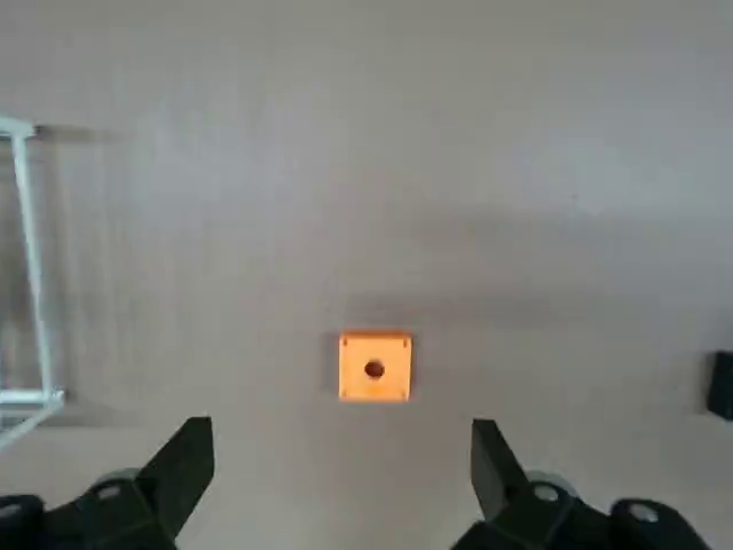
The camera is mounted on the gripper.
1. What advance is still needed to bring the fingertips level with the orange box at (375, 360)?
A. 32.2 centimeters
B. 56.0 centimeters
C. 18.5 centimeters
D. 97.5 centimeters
A
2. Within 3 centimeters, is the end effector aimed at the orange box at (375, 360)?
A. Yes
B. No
B
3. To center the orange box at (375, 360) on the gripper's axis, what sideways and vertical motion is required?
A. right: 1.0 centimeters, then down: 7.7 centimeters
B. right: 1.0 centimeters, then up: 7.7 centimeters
A
